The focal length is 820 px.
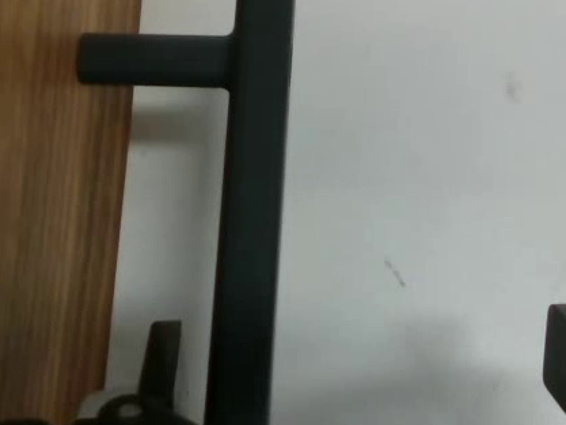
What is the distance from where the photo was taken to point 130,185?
264 mm

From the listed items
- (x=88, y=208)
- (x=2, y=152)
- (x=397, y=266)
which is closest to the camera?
(x=2, y=152)

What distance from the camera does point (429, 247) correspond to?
0.825 ft

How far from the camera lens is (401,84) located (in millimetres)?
264

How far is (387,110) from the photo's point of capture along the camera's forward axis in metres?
0.263

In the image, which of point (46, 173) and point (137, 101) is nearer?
point (46, 173)

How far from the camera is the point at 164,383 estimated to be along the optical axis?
0.153 m

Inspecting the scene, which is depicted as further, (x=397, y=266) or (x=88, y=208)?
(x=397, y=266)

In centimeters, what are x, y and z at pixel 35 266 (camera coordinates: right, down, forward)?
(-5.6, 1.2, 18.4)

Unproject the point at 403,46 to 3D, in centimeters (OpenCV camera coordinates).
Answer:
(3.8, -5.3, 26.7)

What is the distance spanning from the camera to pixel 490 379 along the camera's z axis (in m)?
0.241

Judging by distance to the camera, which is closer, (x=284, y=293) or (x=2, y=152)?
(x=2, y=152)

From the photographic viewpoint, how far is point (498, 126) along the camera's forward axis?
25.8 centimetres

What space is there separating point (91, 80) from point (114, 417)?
0.336 feet

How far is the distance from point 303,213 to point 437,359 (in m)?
0.059

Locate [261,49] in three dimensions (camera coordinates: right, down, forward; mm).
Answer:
(-5, -39, 197)

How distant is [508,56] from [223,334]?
13.7cm

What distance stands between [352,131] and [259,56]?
71 millimetres

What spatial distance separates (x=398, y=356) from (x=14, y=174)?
128 millimetres

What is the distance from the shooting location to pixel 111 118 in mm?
244

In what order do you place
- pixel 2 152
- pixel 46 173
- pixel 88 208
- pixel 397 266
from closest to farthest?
pixel 2 152 < pixel 46 173 < pixel 88 208 < pixel 397 266

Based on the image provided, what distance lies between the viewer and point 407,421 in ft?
0.787
